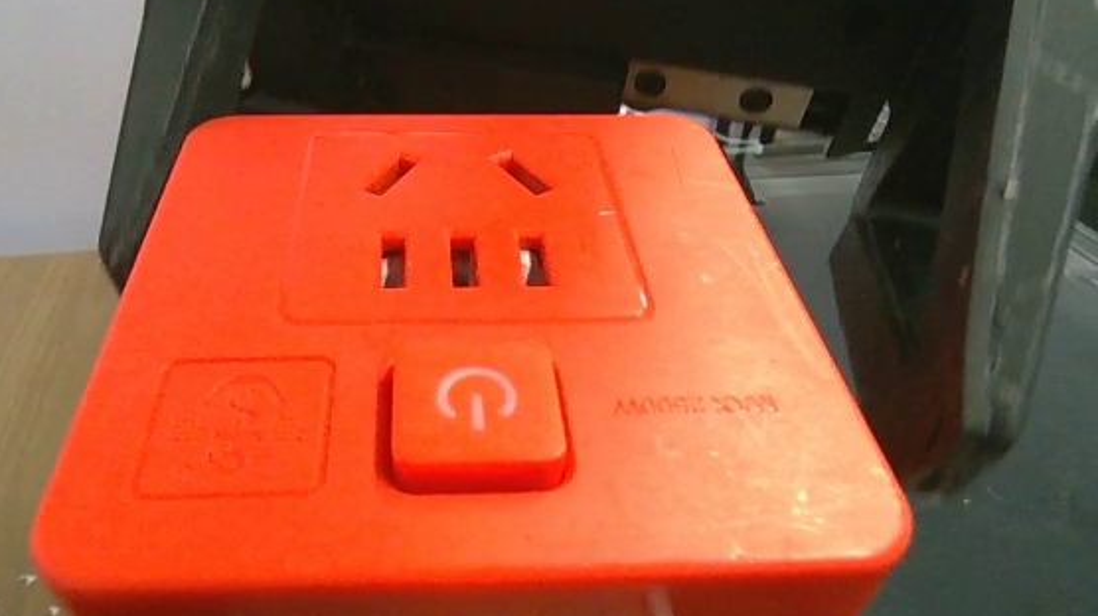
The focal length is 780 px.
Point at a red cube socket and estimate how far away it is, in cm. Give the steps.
Pixel: (472, 496)
Edge pixels: (58, 473), (889, 473)
Span in pixels = 889 − 58 = 831 px
Actual span ≈ 5.5 cm
Distance = focal length × actual span ÷ span in pixels = 780 × 5.5 ÷ 831 = 5.2 cm
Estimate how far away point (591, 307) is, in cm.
6.1
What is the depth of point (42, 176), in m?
0.627
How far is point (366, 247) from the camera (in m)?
0.066
